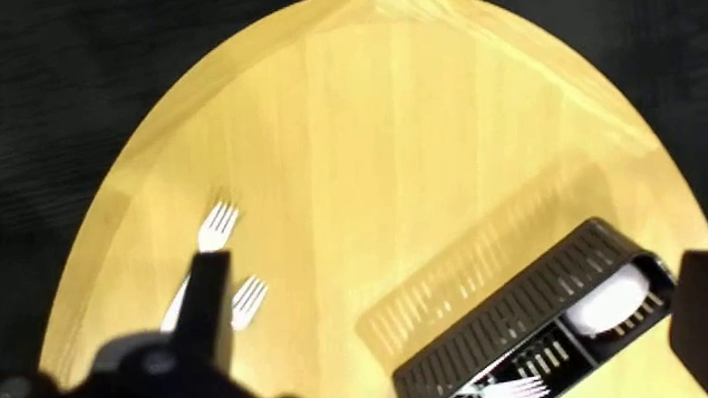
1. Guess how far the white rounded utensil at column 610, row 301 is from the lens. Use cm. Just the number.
72.3
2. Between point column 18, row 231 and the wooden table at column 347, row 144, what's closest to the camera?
wooden table at column 347, row 144
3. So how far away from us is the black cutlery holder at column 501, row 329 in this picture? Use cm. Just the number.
73.4
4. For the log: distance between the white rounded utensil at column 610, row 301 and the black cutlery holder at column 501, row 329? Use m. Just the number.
0.095
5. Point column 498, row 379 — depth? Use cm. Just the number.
73.6
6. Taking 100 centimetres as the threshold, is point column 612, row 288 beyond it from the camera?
No.
